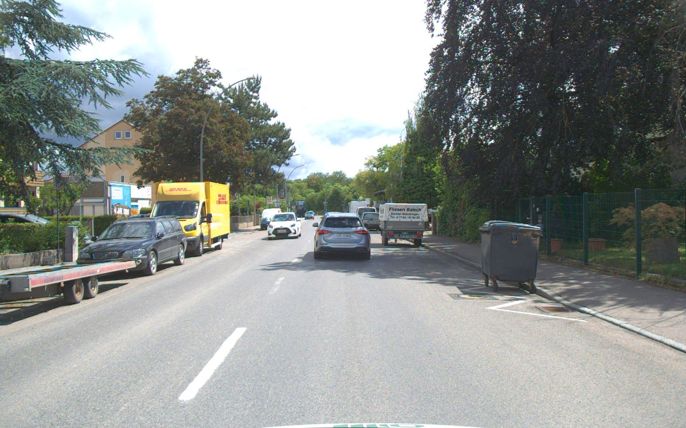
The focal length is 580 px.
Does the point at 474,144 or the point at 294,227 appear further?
the point at 294,227

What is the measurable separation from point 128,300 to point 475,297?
6.24 m

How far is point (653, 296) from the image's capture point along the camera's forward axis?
9598mm

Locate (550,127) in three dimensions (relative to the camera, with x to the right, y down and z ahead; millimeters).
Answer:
(6209, -2424, 17744)

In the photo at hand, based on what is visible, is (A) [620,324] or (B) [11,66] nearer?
(A) [620,324]

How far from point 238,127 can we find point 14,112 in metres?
30.6

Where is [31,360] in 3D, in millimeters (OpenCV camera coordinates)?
(-3443, 1554, 6269)

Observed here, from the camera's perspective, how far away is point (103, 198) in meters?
50.6

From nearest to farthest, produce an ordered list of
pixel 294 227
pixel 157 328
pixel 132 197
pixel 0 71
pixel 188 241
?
pixel 157 328, pixel 0 71, pixel 188 241, pixel 294 227, pixel 132 197

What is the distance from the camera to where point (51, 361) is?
611cm

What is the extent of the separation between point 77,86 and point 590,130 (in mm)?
14400

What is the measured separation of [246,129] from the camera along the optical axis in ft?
145

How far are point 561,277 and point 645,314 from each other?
154 inches

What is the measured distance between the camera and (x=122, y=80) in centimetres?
1512

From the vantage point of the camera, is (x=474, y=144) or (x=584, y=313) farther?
(x=474, y=144)

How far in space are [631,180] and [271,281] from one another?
1443 centimetres

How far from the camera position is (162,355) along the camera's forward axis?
20.4ft

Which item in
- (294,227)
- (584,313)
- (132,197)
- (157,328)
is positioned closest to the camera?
(157,328)

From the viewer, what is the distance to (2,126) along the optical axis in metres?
14.4

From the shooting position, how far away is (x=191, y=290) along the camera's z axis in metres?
11.5

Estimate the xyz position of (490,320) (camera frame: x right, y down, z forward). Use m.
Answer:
(2.04, 1.51, 8.29)

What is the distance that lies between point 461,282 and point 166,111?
37.4 m

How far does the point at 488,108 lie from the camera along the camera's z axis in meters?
18.0
